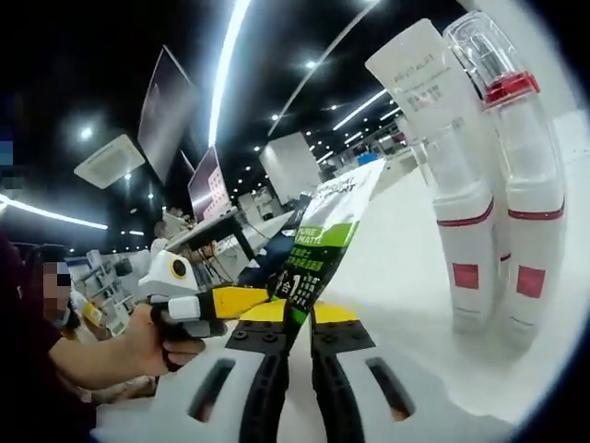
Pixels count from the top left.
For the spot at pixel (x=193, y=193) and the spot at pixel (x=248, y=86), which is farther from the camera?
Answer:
The spot at pixel (x=248, y=86)
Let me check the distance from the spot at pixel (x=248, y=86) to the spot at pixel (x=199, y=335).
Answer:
327.3 cm
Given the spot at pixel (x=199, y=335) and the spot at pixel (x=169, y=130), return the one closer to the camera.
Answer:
The spot at pixel (x=199, y=335)
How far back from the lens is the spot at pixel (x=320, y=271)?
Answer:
10.9 cm
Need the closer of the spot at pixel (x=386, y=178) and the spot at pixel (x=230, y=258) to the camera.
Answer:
The spot at pixel (x=230, y=258)
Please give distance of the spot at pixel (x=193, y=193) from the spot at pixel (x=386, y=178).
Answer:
243.4 cm
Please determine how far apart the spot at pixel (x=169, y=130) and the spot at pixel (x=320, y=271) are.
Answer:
80.4 cm
